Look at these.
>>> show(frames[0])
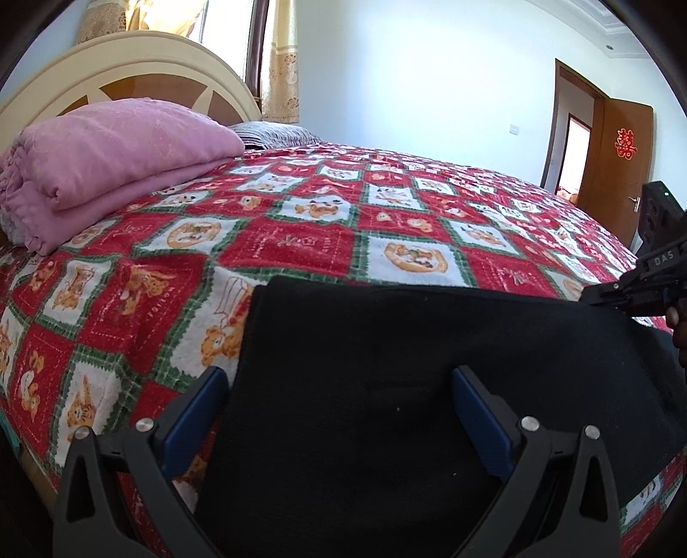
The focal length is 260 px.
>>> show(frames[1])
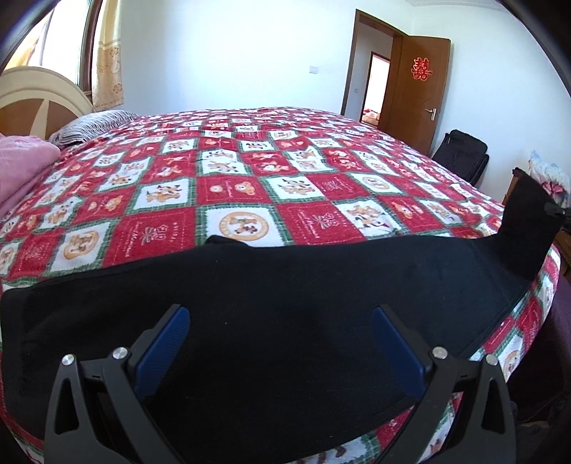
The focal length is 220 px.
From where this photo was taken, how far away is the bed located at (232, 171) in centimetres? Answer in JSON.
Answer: {"answer_cm": 35.2}
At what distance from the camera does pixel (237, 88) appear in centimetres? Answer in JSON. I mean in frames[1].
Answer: {"answer_cm": 182.5}
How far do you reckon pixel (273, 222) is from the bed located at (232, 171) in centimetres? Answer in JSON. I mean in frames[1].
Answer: {"answer_cm": 16.4}
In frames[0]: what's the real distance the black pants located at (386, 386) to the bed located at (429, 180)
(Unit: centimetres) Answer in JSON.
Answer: {"answer_cm": 52.5}
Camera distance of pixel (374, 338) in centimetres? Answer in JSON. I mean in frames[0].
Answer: {"answer_cm": 11.3}
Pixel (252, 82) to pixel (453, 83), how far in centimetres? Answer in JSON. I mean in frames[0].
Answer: {"answer_cm": 166.5}
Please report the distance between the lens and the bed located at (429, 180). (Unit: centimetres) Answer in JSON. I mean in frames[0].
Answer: {"answer_cm": 50.9}
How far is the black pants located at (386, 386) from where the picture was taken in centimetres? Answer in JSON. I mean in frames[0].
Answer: {"answer_cm": 10.6}
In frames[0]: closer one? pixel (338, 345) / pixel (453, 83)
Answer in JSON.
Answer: {"answer": "pixel (338, 345)"}
